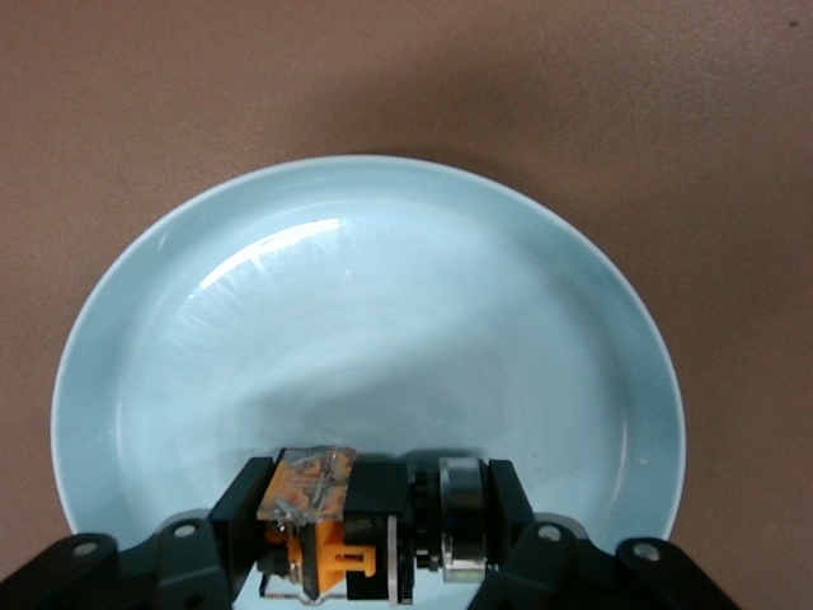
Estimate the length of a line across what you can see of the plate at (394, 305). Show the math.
Physical size ≈ 16.5 cm
Edge pixels: (65, 349), (668, 354)
Apparent size = sqrt((668 - 65)^2 + (354 - 349)^2) = 603 px
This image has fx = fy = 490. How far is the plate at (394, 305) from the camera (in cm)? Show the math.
Distance from the camera = focal length * physical size / apparent size = 490 * 16.5 / 603 = 13.4 cm
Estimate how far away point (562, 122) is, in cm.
13.7
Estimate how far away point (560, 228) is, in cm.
12.6
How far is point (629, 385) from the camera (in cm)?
14.5
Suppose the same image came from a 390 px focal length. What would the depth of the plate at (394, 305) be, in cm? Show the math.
Distance from the camera = focal length * physical size / apparent size = 390 * 16.5 / 603 = 10.7 cm
